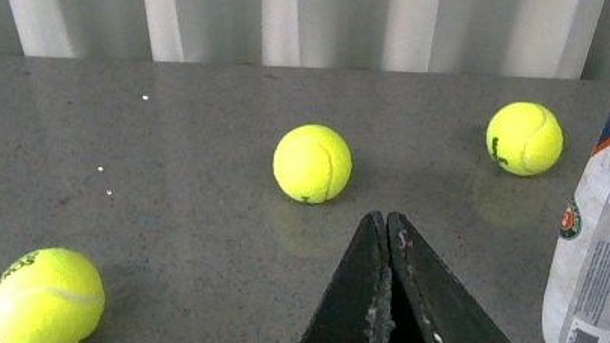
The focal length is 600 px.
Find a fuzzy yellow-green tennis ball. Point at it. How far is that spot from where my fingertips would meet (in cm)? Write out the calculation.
Where the fingertips would meet: pixel (373, 237), depth ≈ 10.2 cm
Fuzzy yellow-green tennis ball: pixel (47, 298), depth ≈ 35.6 cm
Forward = object depth − fingertip depth = 35.6 − 10.2 = 25.4 cm
Right of the fingertips ≈ -17.2 cm
Down from the fingertips ≈ 9.1 cm
Total distance = √(forward² + right² + down²) = √(25.4² + (-17.2)² + 9.1²) = 32.0 cm
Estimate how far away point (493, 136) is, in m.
0.56
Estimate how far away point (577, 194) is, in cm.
34.2
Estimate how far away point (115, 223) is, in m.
0.49
